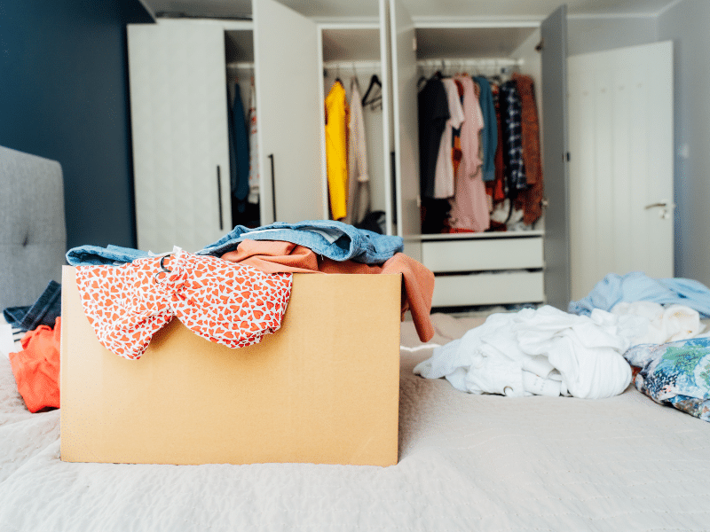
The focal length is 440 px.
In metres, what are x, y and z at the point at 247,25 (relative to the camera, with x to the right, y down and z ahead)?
(-0.61, -1.36, 2.52)

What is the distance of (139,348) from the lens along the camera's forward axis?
0.67 metres

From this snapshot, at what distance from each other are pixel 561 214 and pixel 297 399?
7.89ft

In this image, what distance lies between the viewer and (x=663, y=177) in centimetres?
287

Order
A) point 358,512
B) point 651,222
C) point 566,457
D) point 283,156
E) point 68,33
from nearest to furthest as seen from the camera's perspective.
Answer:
1. point 358,512
2. point 566,457
3. point 68,33
4. point 283,156
5. point 651,222

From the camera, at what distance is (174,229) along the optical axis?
8.31ft

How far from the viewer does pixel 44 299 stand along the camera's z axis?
3.65 ft

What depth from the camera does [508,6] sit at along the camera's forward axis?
2.85 metres

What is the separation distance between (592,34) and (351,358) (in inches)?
136

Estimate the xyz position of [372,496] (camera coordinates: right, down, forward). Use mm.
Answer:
(23, 302, 580)

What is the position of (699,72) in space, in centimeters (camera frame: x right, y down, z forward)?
(212, -119, 273)

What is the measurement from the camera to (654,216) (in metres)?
2.90

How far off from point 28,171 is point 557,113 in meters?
2.63

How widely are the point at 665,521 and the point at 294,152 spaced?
227 centimetres

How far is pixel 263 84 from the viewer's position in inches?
88.7

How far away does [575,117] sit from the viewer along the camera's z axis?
9.83 feet

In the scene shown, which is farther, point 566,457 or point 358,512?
point 566,457

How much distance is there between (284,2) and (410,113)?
1.03 metres

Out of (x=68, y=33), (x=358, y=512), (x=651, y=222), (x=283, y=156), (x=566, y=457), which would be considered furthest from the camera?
(x=651, y=222)

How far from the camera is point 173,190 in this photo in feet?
8.28

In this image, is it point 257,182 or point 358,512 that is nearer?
point 358,512

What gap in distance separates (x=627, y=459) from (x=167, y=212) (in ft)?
8.06

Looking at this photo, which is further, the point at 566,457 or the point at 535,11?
the point at 535,11
